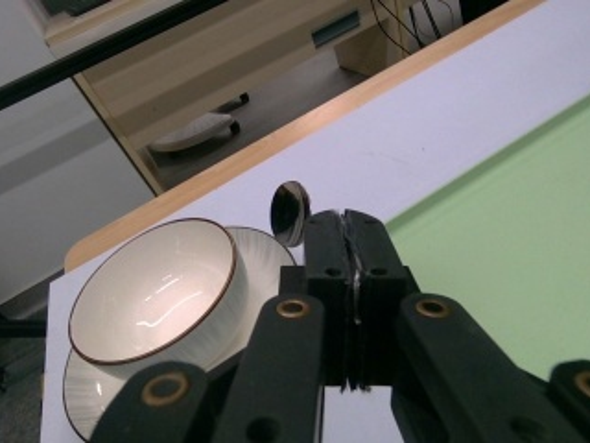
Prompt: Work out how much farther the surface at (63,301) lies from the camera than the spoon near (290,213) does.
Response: 0.176 meters

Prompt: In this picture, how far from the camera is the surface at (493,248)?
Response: 0.271 meters

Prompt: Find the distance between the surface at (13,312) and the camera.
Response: 1.352 meters

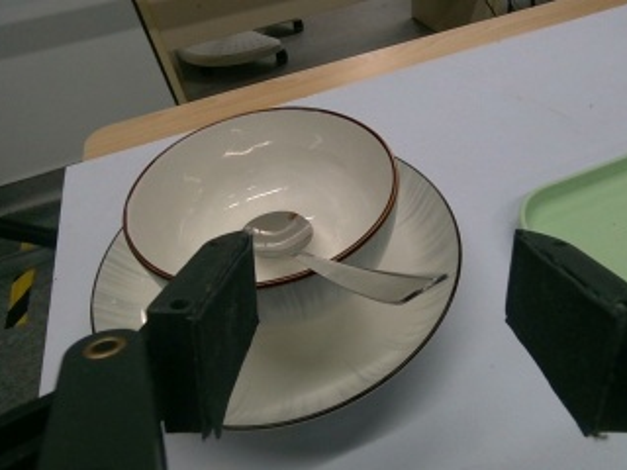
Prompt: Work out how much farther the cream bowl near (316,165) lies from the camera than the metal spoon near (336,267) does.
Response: 0.071 meters

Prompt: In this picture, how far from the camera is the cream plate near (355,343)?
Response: 0.191 meters

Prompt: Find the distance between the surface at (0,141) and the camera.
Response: 1.168 meters

